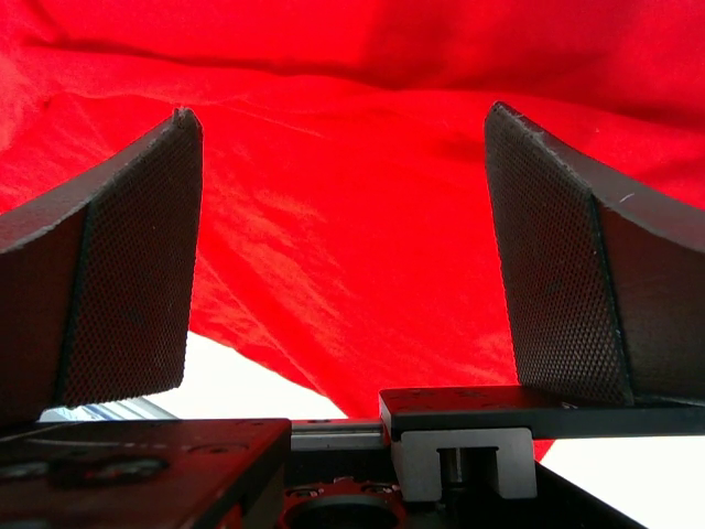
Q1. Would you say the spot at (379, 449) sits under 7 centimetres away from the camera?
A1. Nope

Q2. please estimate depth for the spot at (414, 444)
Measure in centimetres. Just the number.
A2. 8

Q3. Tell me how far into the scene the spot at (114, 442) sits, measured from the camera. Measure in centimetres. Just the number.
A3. 6

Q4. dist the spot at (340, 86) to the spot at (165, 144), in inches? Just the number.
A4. 5

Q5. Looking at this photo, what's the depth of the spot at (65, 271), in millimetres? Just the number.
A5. 75

